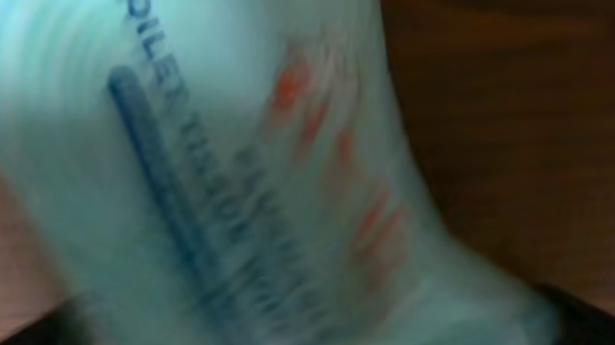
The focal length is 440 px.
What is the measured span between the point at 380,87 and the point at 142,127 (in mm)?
46

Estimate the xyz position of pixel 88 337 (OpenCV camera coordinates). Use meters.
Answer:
(-0.049, 0.037, 0.095)

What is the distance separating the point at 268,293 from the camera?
0.09 meters

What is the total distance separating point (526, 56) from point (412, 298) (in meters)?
0.06

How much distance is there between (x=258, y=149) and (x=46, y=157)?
43 millimetres

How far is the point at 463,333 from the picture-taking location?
9.6 centimetres

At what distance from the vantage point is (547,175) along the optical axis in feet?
0.31

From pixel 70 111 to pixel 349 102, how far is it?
0.05 m

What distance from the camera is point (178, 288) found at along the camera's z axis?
8.9cm

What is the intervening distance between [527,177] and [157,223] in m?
0.08

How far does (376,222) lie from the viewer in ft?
0.29

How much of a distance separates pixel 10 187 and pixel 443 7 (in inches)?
3.83

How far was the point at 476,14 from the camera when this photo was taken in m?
0.09

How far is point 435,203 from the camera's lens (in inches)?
3.71

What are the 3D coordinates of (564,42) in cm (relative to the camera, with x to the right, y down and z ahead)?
(5.2, -2.6, 8.8)

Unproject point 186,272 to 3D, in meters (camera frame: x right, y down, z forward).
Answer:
(-0.025, 0.020, 0.088)

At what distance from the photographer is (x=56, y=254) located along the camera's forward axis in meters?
0.09

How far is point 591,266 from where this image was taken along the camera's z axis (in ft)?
0.32
